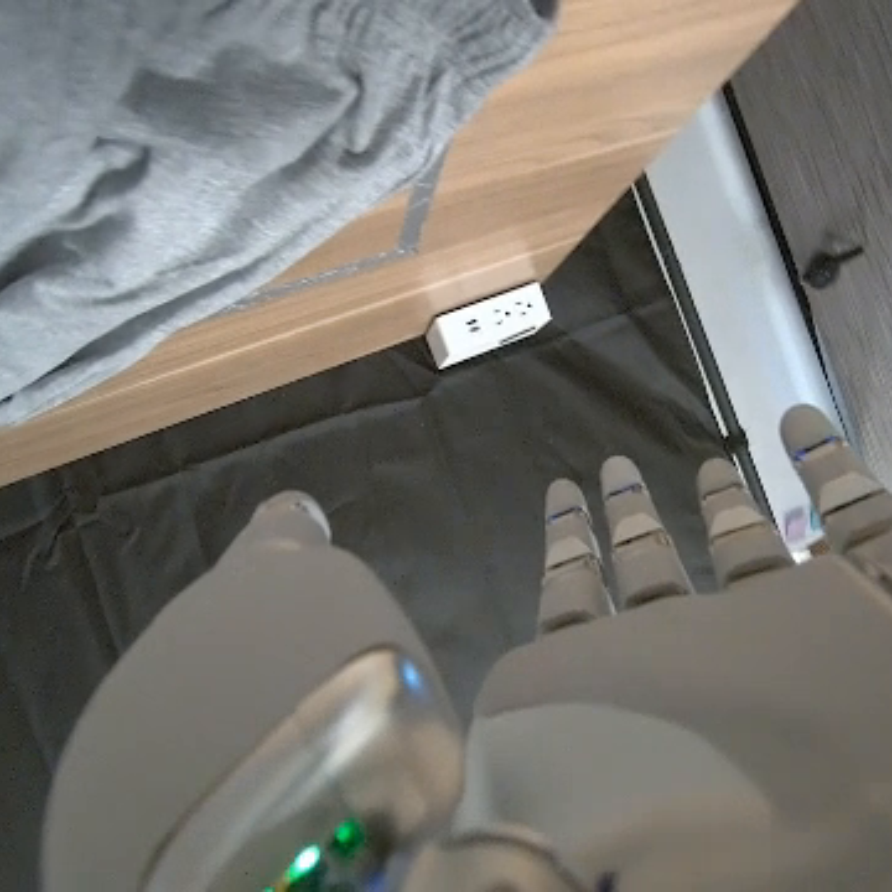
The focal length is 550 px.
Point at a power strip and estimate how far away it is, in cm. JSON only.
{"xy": [489, 323], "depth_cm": 67.0}
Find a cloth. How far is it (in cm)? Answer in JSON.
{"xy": [16, 177], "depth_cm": 14.7}
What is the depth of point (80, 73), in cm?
13.2
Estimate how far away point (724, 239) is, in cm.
146.7
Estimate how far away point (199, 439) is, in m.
0.62
